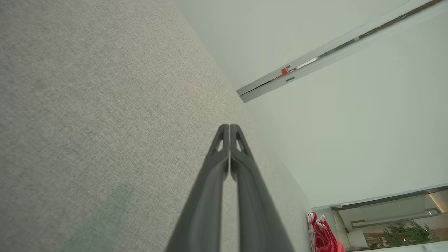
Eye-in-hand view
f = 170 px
### Looking at this photo, what's the depth of the rail located at (315, 63), in cm? A rough figure will do.
65 cm.

### Out of the garment located at (324, 235) and the spot at pixel (309, 100), which is closer in?
The garment located at (324, 235).

### In this image, is the table located at (87, 105) over 30 cm away from the camera?
No.

### Tell me the distance from the viewpoint to the spot at pixel (123, 80). Report lengths in cm. A rough figure will do.
18 cm.

### distance camera the spot at pixel (40, 78)
Report lengths in cm. A rough figure will do.
12 cm.

### How far is the garment located at (324, 235) from the rail located at (315, 63), in cm? A rough figure will do.
58 cm.

### Measure the straight-line distance from the spot at pixel (82, 139) to the table located at (87, 105). Report lengths in cm. A rough figure will do.
3 cm.

### Report the point-to-point distance between the spot at pixel (284, 188) and the spot at pixel (123, 80). Report lengths in cm. A rough figure will do.
45 cm.

